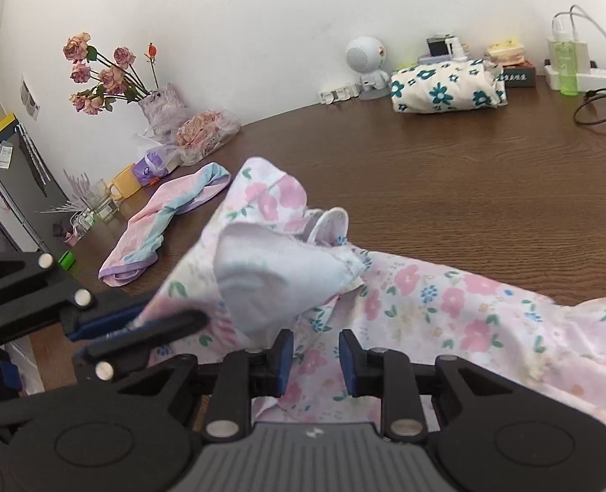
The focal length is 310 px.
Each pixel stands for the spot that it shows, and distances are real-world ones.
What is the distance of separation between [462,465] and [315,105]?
756 millimetres

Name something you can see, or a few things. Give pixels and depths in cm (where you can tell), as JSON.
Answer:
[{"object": "pink floral garment", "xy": [463, 308], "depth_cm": 14.7}, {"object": "white power strip", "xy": [585, 79]}, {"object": "yellow mug", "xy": [124, 182], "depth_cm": 84.4}, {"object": "brown table", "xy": [463, 177], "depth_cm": 26.7}]

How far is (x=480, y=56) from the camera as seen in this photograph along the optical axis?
1.511ft

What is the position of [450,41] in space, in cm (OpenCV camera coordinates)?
(24.7, -35.6, 41.3)

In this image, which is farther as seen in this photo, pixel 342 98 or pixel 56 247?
pixel 56 247

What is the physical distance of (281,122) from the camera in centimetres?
69.7

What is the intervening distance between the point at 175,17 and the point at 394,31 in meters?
0.637

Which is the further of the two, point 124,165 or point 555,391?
point 124,165

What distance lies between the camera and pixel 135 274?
1.262ft

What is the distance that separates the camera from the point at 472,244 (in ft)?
0.664

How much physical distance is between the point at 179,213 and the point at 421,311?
0.441 meters

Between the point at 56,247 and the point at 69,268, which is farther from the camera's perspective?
the point at 56,247

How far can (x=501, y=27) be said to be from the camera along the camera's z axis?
1.303ft

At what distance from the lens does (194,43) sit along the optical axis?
0.742m

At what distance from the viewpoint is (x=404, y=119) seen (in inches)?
16.88

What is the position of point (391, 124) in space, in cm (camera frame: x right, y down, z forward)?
(13.0, -18.1, 42.9)

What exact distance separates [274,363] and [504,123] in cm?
39.3

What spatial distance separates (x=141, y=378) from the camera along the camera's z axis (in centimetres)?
7.2
